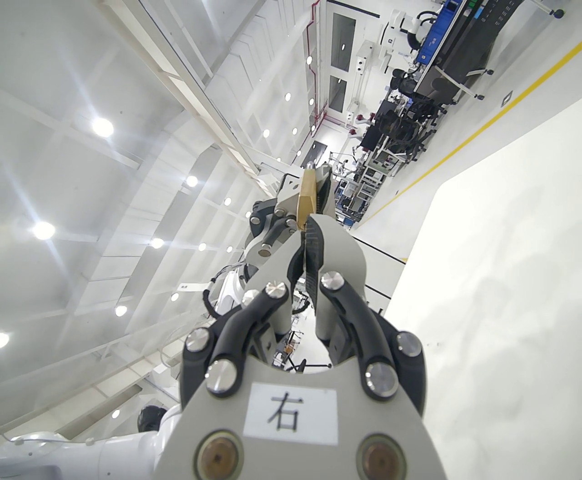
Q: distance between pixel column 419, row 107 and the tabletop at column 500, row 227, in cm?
486.4
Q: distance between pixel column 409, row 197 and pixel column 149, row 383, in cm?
680.9
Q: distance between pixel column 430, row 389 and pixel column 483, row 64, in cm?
395.3
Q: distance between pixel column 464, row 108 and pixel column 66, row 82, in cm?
516.4
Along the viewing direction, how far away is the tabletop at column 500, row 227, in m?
0.281
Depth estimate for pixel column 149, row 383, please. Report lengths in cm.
475.3
